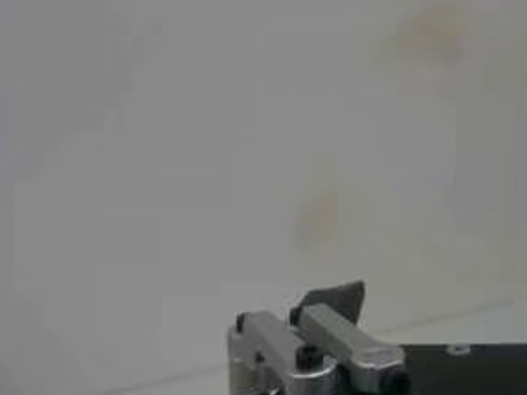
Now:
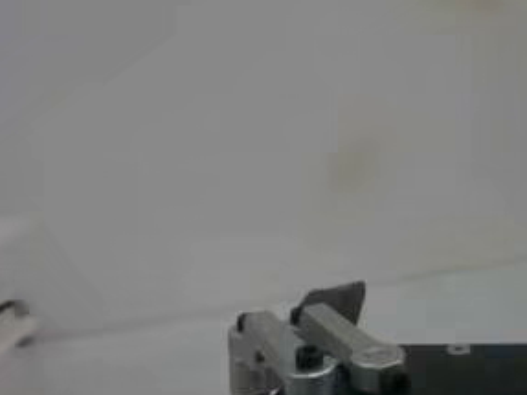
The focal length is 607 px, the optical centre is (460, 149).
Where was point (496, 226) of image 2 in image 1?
[472, 272]
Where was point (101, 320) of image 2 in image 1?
[69, 391]
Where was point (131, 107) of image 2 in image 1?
[93, 172]
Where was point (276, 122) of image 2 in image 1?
[242, 179]
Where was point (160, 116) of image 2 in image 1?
[123, 180]
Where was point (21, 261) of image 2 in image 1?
out of view
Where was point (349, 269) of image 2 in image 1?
hidden
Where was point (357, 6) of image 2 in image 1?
[319, 59]
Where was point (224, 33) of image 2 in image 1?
[186, 94]
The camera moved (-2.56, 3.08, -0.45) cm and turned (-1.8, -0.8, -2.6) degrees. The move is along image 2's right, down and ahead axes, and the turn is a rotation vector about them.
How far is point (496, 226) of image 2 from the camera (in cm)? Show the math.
Match in image 1: (472, 272)
Lens distortion: small
Without the rotation = (472, 272) rotated by (1.8, 0.8, 2.6) degrees = (475, 253)
Shift in y = 253 - 226 = 27 px
Pixels from centre = 253 - 149 = 104 px
Depth = (focal length · move down - pixels from centre · move ahead) / shift = (607 · 3.08 - 104 · (-0.45)) / 27 = (1869.56 - (-46.8)) / 27 = 1916.36 / 27 = 71.0 cm
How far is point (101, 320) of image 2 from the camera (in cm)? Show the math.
Match in image 1: (69, 391)
Lens distortion: small
Without the rotation = (69, 391) rotated by (1.8, 0.8, 2.6) degrees = (75, 350)
Shift in y = 350 - 320 = 30 px
Pixels from centre = 350 - 149 = 201 px
Depth = (focal length · move down - pixels from centre · move ahead) / shift = (607 · 3.08 - 201 · (-0.45)) / 30 = (1869.56 - (-90.45)) / 30 = 1960.01 / 30 = 65.3 cm
